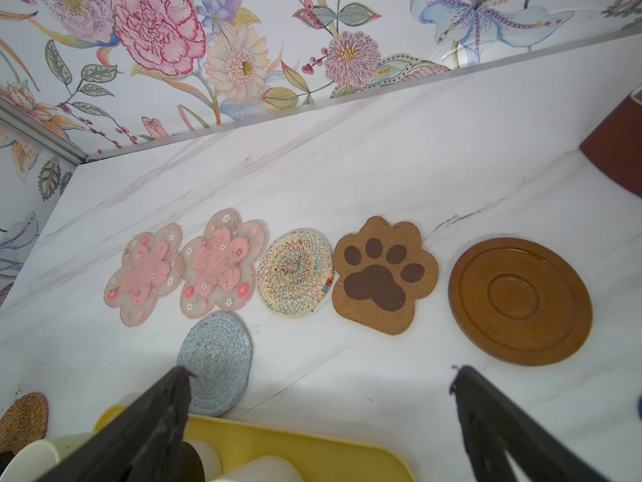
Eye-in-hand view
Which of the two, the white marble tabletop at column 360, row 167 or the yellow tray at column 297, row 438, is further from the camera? the white marble tabletop
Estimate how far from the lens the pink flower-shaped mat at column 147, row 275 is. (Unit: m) about 0.426m
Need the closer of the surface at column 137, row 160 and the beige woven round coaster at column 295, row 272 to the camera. the beige woven round coaster at column 295, row 272
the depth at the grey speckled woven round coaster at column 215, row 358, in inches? about 13.0in
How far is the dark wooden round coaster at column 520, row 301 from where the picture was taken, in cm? about 25.2cm
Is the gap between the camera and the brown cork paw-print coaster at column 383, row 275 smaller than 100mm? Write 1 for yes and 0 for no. 0
